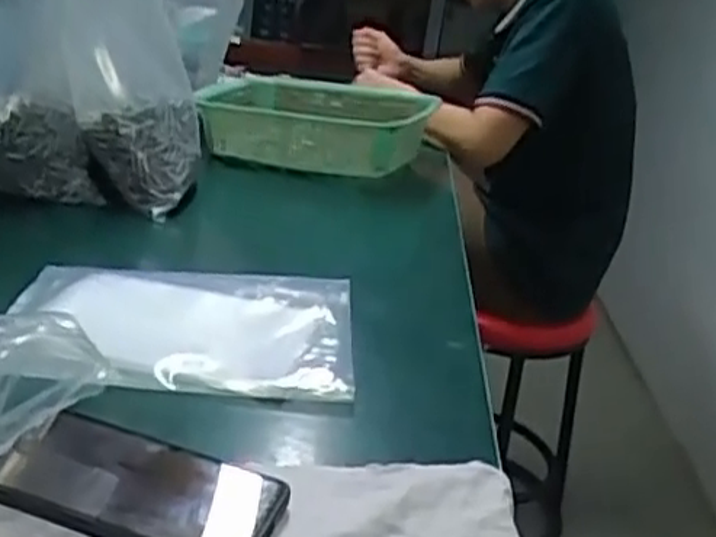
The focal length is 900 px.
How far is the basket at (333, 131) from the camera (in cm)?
117.6
